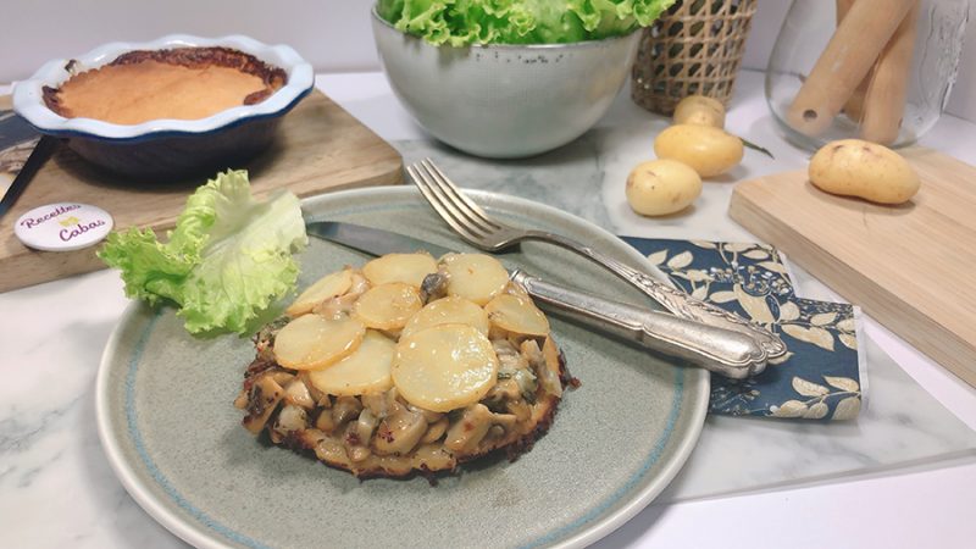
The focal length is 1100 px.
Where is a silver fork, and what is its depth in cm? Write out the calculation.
Location: (513, 236)
Edge pixels: (406, 170), (783, 349)
Apparent span = sqrt((783 - 406)^2 + (349 - 170)^2) = 417 px
Physical span: about 21.3 cm
Depth = focal length * physical span / apparent span = 1100 * 21.3 / 417 = 56.2 cm
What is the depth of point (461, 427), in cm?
42.7
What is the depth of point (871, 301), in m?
0.55
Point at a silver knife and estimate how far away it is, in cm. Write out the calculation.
Location: (588, 309)
Edge pixels: (306, 225), (764, 364)
Apparent span = sqrt((764 - 306)^2 + (364 - 225)^2) = 479 px
Physical span: about 20.7 cm
Depth = focal length * physical span / apparent span = 1100 * 20.7 / 479 = 47.5 cm
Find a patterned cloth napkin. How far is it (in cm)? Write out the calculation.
Location: (778, 310)
Edge pixels: (632, 237), (857, 415)
Apparent span = sqrt((857 - 632)^2 + (415 - 237)^2) = 287 px
Physical span: about 13.3 cm
Depth = focal length * physical span / apparent span = 1100 * 13.3 / 287 = 51.0 cm
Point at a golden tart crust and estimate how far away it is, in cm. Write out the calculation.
Location: (166, 87)
Edge pixels: (44, 99), (283, 72)
Apparent span = sqrt((283 - 44)^2 + (99 - 72)^2) = 241 px
Physical span: about 14.0 cm
Depth = focal length * physical span / apparent span = 1100 * 14.0 / 241 = 63.9 cm
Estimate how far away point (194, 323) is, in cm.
48.8
